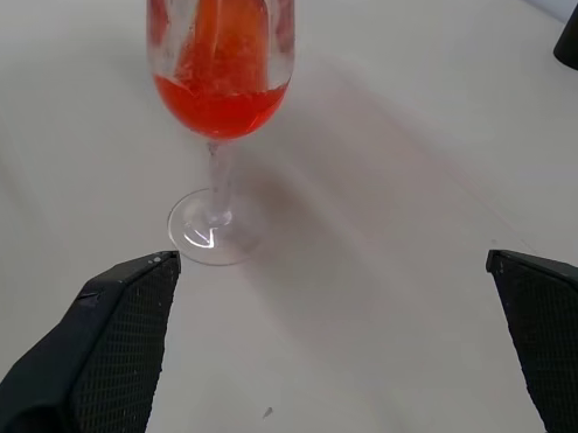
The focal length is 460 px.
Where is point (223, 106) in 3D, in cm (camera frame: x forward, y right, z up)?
(20.9, -3.0, 5.0)

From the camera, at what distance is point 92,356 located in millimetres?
62

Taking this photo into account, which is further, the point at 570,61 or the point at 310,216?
the point at 570,61

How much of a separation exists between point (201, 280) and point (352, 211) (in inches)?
4.79

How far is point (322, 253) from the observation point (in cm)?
30.7

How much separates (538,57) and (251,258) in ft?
1.481

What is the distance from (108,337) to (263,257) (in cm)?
23.2

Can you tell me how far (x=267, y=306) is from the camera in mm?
275

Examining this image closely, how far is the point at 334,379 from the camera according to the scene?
24.8 centimetres

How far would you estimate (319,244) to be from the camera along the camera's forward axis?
0.312 m

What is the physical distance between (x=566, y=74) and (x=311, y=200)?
380 millimetres

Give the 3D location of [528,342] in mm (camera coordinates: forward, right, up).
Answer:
(87, 46, -24)

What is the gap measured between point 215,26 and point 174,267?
126 millimetres

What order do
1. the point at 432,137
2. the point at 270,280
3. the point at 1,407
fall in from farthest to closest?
the point at 432,137
the point at 270,280
the point at 1,407

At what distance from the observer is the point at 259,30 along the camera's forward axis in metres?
0.196

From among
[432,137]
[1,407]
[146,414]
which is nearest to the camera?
[1,407]

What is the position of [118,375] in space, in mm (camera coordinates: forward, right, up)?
(69, -26, -24)

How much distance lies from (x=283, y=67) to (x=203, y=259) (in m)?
0.132

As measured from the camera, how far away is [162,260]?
96mm

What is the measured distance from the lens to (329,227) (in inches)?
12.74

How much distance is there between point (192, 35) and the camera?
19.3 cm

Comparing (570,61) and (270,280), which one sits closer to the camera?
(270,280)
